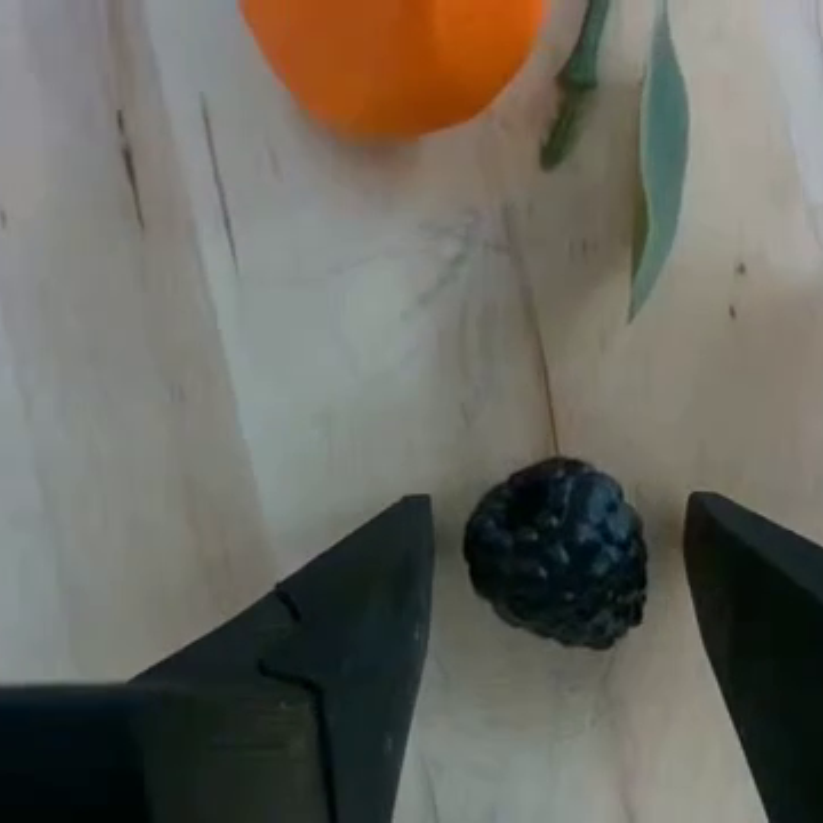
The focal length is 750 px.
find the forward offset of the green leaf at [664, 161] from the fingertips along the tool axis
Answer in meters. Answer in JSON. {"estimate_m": 0.019}
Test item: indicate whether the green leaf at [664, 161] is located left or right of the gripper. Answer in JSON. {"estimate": "right"}
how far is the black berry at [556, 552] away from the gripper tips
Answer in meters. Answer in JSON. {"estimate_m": 0.020}
